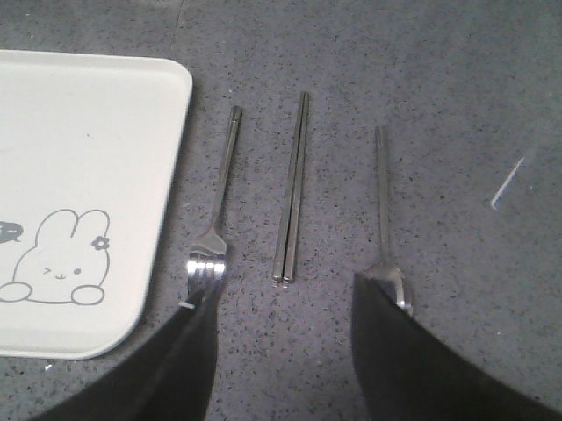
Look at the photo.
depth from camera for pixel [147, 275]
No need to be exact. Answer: That's 27 centimeters.
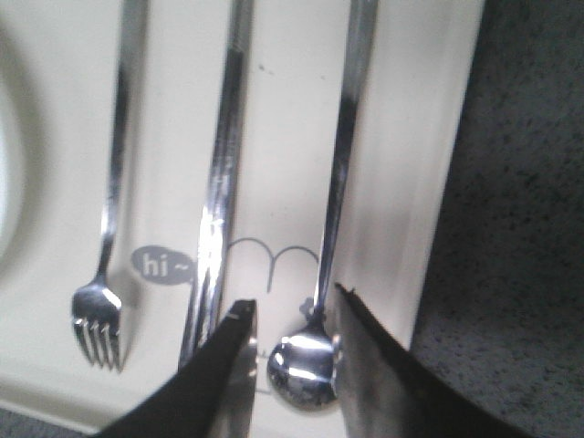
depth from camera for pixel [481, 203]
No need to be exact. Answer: That's 18 centimeters.
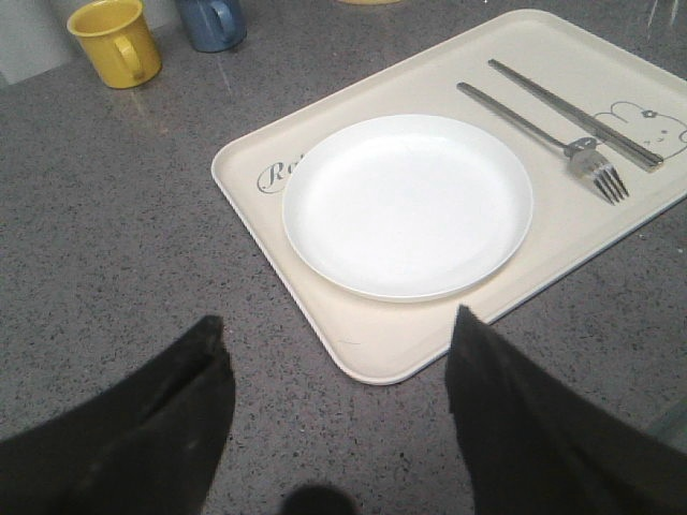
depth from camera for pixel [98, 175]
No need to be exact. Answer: That's 48 centimeters.
